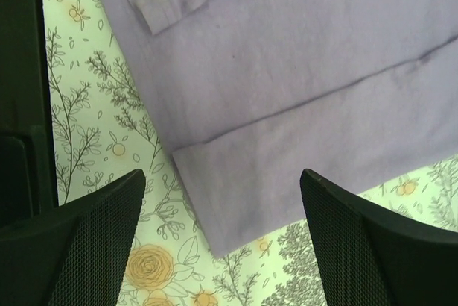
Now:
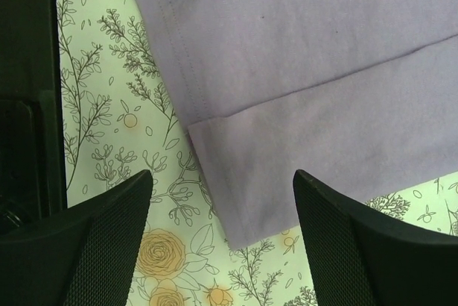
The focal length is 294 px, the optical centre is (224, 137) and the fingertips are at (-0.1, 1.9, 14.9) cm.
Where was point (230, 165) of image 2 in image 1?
[210, 184]
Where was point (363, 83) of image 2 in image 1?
[318, 110]
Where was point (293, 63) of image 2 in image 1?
[260, 94]
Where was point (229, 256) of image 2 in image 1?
[212, 263]
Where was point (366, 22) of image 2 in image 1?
[319, 58]
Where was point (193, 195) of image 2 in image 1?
[178, 212]
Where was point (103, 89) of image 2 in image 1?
[92, 122]
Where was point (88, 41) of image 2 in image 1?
[77, 80]
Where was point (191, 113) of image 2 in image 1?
[173, 141]
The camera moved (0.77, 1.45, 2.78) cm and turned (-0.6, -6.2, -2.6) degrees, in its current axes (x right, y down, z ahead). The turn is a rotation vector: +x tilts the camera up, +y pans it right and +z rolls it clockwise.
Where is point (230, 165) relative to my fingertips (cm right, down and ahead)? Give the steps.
Same point in image 1: (210, 184)
Lens distortion: small
Without the rotation = (210, 184) rotated by (0.6, 6.2, 2.6) degrees = (240, 181)
Parallax in y = 181 − 165 = 16 px
Pixels from centre = 181 − 137 = 44 px
Depth = (focal length × move down − pixels from centre × move ahead) ÷ parallax = (294 × 1.45 − 44 × 2.78) ÷ 16 = (426.3 − 122.32) ÷ 16 = 303.98 ÷ 16 = 19.0 cm
Right of the camera = (x − centre x) × depth ÷ focal length = (230 − 224) × 19.0 ÷ 294 = 0.4 cm
Down from the camera = (y − centre y) × depth ÷ focal length = (165 − 137) × 19.0 ÷ 294 = 1.8 cm
From the fingertips = (right, down, depth) − fingertips = (0.4, 1.8, 19.0) − (-0.1, 1.9, 14.9) = (0.5, -0.1, 4.1) cm
If I closed now, would that point be between the fingertips? no
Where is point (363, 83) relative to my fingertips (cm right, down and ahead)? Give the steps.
Same point in image 1: (318, 110)
Lens distortion: small
Without the rotation = (318, 110) rotated by (0.6, 6.2, 2.6) degrees = (356, 111)
Parallax in y = 111 − 83 = 28 px
Pixels from centre = 111 − 137 = -26 px
Depth = (focal length × move down − pixels from centre × move ahead) ÷ parallax = (294 × 1.45 − (-26) × 2.78) ÷ 28 = (426.3 − (-72.28)) ÷ 28 = 498.58 ÷ 28 = 17.8 cm
Right of the camera = (x − centre x) × depth ÷ focal length = (363 − 224) × 17.8 ÷ 294 = 8.4 cm
Down from the camera = (y − centre y) × depth ÷ focal length = (83 − 137) × 17.8 ÷ 294 = -3.3 cm
From the fingertips = (right, down, depth) − fingertips = (8.4, -3.3, 17.8) − (-0.1, 1.9, 14.9) = (8.5, -5.2, 2.9) cm
If I closed now, would that point be between the fingertips? no
